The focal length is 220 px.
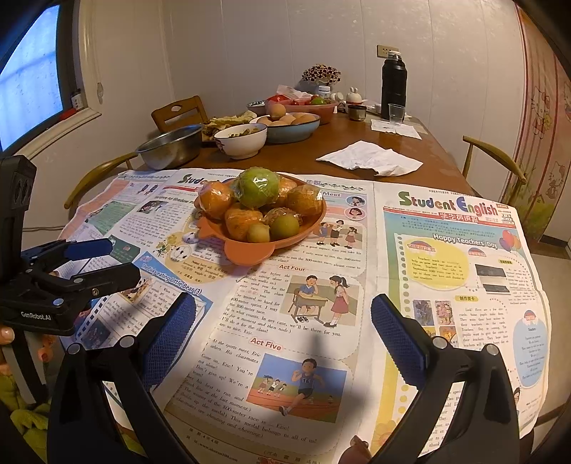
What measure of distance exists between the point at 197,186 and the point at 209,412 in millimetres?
332

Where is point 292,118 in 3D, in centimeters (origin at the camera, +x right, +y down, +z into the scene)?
(2.6, -29.8, 50.2)

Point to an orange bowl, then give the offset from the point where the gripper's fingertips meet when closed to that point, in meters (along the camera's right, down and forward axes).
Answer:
[250, 255], offset (-0.029, -0.019, 0.058)

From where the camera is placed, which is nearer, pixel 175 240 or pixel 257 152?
pixel 175 240

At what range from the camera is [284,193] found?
0.250 meters

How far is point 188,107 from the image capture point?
3.647ft

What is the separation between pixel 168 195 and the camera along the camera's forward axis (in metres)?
0.342

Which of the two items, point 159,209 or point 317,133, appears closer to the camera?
point 159,209

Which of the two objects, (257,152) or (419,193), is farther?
(257,152)

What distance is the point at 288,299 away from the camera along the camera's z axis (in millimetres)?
180

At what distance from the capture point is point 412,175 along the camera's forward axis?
33.9 centimetres

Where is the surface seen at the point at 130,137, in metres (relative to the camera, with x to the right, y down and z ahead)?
(-0.888, -0.572, 0.958)

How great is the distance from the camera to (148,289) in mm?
195

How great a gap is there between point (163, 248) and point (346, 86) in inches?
46.53

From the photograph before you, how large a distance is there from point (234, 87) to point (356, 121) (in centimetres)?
85.5

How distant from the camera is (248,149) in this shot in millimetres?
412

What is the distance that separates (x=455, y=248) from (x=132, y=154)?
1297 millimetres

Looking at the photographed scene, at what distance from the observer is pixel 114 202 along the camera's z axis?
0.372m
